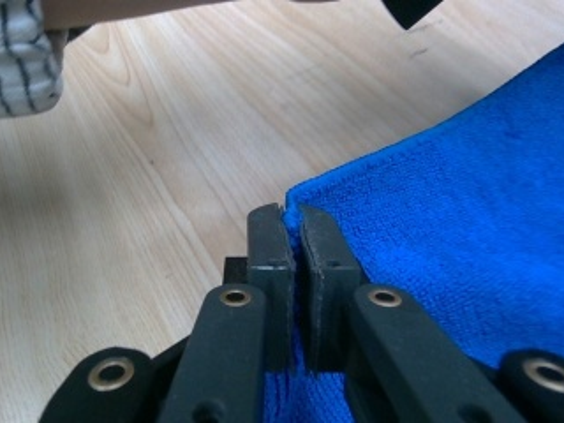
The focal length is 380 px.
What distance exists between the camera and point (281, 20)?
0.888ft

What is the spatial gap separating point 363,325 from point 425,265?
9.5 cm

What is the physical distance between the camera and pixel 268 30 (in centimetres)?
26.3

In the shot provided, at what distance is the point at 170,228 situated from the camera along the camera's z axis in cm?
17.3

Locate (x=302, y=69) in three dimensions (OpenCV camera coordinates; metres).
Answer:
(0.012, -0.089, 0.240)

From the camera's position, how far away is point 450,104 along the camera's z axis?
0.225 metres

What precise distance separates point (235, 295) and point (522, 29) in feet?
0.971

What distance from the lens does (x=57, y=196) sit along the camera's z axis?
180mm

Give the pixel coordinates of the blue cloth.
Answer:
(496, 203)

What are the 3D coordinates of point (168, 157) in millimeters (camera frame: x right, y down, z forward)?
(-60, -28, 197)

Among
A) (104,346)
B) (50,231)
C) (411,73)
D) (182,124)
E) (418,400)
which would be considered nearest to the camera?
(418,400)

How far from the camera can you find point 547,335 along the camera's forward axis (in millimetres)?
133

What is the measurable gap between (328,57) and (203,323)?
0.224 metres

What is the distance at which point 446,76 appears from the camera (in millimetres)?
239

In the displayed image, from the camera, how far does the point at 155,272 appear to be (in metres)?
0.161

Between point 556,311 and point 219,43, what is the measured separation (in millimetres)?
232

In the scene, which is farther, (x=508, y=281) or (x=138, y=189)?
(x=138, y=189)

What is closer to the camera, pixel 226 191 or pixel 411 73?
pixel 226 191
